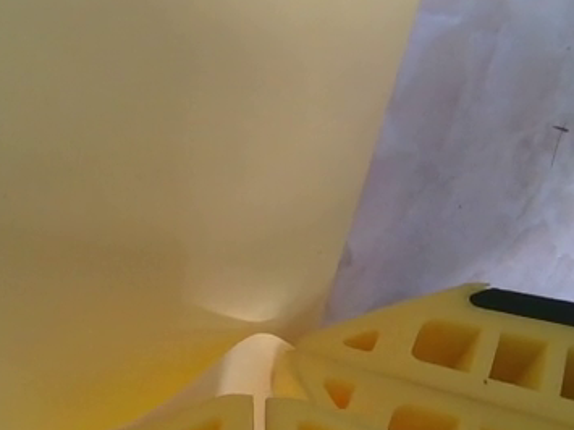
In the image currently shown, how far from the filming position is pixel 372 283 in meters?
0.143

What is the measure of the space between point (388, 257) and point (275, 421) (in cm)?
6.9

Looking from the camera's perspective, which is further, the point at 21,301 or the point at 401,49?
the point at 401,49

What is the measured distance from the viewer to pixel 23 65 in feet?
0.236

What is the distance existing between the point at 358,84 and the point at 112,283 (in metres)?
0.055

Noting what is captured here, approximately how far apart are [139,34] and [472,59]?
8.2 centimetres

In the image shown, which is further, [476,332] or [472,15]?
[472,15]

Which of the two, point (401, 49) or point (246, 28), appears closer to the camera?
point (246, 28)

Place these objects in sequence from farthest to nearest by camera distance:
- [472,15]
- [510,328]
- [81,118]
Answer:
[472,15] > [510,328] > [81,118]

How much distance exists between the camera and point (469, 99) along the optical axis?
142 mm

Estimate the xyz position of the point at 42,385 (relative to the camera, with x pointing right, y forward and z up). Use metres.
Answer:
(-0.036, 0.092, -0.025)

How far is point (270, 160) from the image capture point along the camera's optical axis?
10.6 centimetres

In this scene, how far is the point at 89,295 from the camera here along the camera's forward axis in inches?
3.59

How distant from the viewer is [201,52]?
0.088 meters

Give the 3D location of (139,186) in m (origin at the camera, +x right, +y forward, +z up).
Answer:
(-0.021, 0.090, 0.004)

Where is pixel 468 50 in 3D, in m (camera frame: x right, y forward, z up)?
(0.038, 0.134, 0.035)

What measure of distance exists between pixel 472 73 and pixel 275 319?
0.223ft

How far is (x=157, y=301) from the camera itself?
3.96 inches

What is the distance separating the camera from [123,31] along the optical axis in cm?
7.9

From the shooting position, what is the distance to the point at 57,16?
72 millimetres

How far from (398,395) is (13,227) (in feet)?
0.199

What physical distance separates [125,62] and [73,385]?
1.94 inches

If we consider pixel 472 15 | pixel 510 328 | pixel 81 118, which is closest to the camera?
pixel 81 118
